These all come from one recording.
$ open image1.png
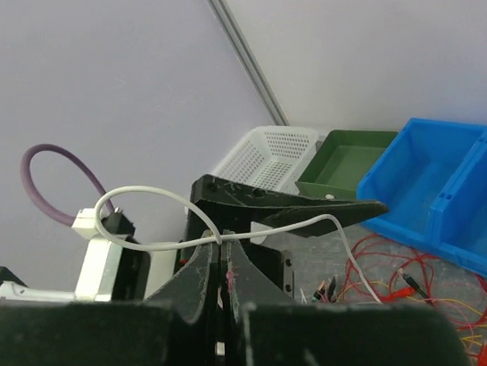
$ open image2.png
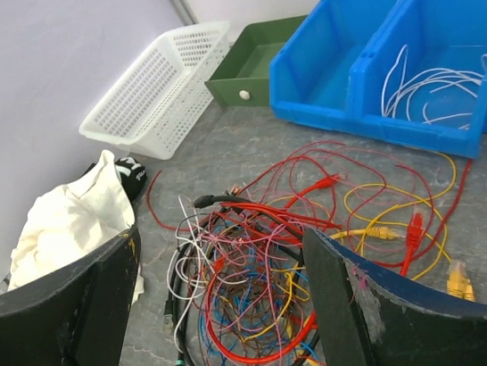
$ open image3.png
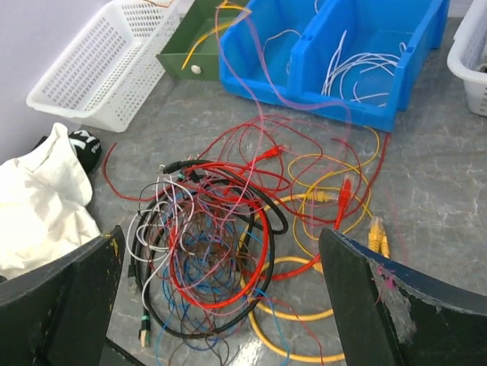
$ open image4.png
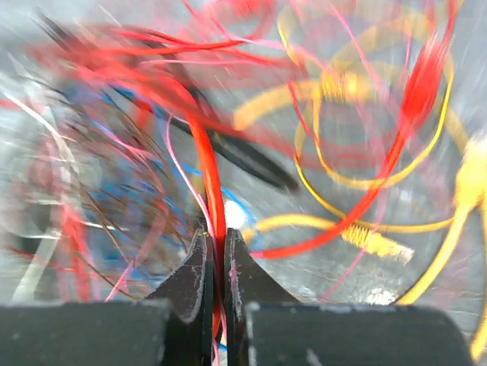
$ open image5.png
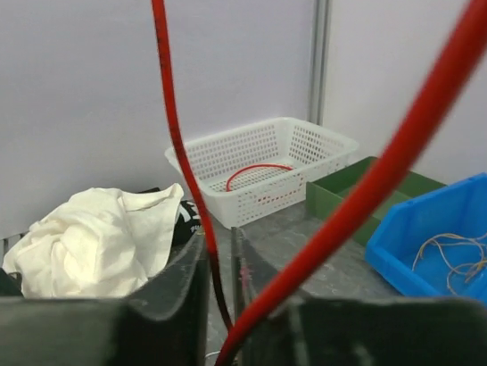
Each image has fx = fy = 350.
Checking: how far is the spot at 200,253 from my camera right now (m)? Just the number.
0.114

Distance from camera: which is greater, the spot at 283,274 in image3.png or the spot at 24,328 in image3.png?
spot at 283,274 in image3.png

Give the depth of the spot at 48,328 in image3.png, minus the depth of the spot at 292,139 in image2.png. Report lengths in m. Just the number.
-0.519

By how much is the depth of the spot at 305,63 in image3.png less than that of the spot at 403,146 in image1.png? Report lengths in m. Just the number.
0.216

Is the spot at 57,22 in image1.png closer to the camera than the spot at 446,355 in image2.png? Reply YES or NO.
NO

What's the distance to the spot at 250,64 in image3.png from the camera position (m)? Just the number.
0.663

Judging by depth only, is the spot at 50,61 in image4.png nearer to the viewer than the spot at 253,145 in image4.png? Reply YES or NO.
NO

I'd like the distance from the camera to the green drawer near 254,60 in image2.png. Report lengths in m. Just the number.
0.800

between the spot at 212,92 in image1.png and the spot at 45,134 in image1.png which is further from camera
spot at 212,92 in image1.png

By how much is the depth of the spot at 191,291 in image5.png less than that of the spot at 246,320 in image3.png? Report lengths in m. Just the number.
0.370

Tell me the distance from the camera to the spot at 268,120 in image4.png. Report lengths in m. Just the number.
0.269

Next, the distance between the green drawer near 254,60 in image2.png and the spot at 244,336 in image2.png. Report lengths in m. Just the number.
0.603

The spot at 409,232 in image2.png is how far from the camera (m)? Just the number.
0.376

